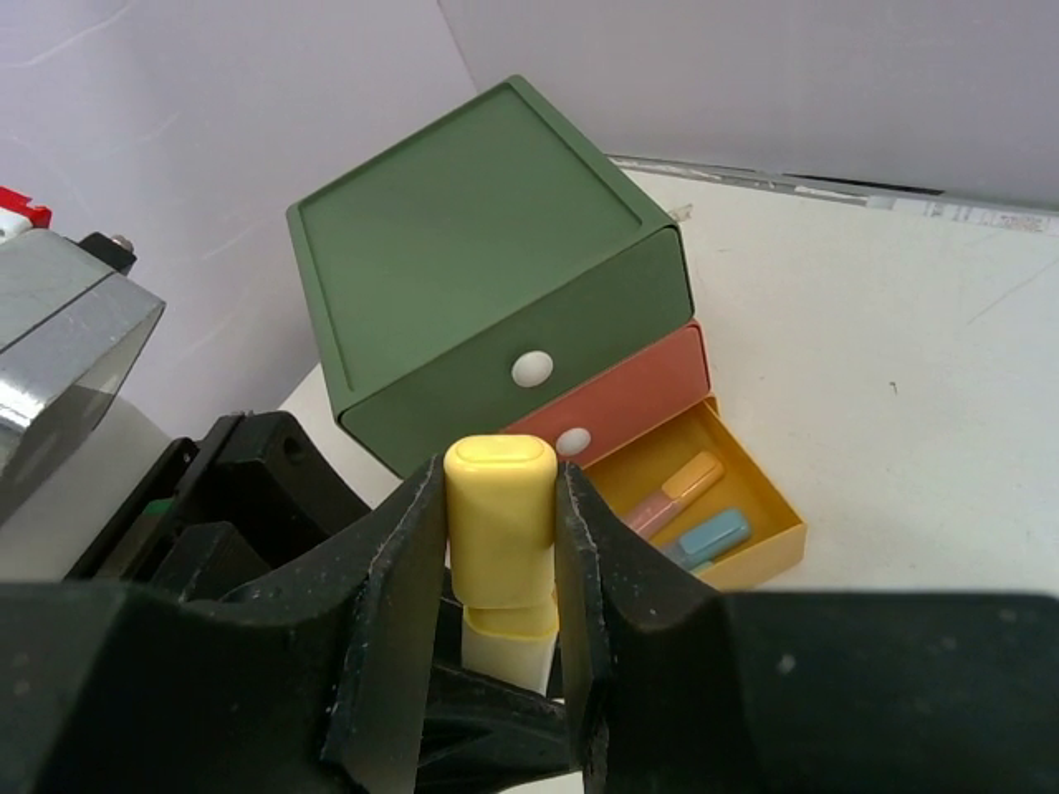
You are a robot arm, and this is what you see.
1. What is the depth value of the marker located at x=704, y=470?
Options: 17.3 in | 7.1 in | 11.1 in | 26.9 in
17.3 in
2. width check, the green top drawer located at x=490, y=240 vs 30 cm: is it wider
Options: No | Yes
No
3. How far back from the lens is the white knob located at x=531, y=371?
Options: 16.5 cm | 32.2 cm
32.2 cm
